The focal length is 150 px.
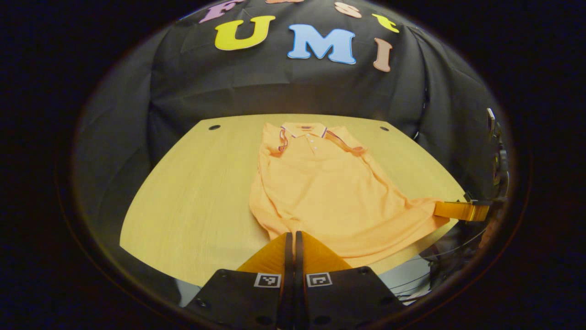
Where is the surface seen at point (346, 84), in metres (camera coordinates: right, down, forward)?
(0.305, -0.534, 0.661)

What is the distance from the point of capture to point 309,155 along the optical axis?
431mm

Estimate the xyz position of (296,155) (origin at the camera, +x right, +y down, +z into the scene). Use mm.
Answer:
(12, -43, 430)

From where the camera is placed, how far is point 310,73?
2.014 ft

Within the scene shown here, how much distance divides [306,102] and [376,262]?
2.662 ft

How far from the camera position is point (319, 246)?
112 mm

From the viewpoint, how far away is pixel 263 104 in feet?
2.319

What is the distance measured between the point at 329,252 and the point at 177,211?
328 millimetres

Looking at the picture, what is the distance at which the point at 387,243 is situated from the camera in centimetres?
19.7

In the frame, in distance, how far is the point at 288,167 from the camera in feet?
1.247

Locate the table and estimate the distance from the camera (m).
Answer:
(192, 201), 0.274 m

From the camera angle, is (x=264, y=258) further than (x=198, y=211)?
No

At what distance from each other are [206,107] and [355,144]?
0.810 m

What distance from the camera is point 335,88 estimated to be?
677 mm

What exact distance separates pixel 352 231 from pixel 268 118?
2.172ft

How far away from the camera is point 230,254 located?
0.193m

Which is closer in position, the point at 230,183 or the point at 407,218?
the point at 407,218

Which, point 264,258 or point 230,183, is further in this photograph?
point 230,183
